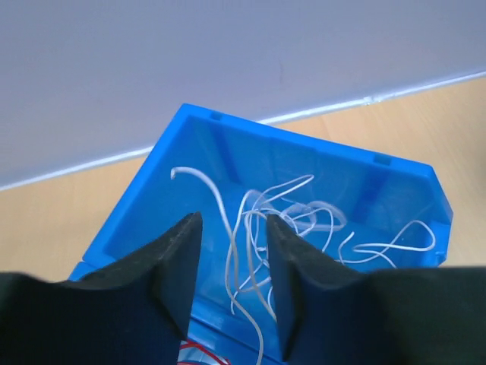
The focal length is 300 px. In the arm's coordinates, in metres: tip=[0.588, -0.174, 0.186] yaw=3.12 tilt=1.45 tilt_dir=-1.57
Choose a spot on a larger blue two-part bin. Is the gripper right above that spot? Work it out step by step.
Larger blue two-part bin: at (382, 192)
Spot straight below the gripper: (266, 290)
Offset right in the image ≈ 0.099 m
Offset up in the image ≈ 0.052 m
Image right, in the arm's axes = (cos(yaw), sin(yaw)) = (cos(3.12), sin(3.12)) = (-1.000, 0.022)
Image up, in the arm's axes = (-sin(yaw), cos(yaw)) = (-0.022, -1.000)
Move = offset right × image right + offset up × image up = 0.099 × (-1.000, 0.022) + 0.052 × (-0.022, -1.000) = (-0.100, -0.050) m
Target = tip + move = (0.588, -0.174) + (-0.100, -0.050) = (0.488, -0.224) m
Distance to move = √((-0.100)² + (-0.050)²) = 0.112 m
Lined up (within 0.02 m)? 0.112 ≥ 0.02, so no
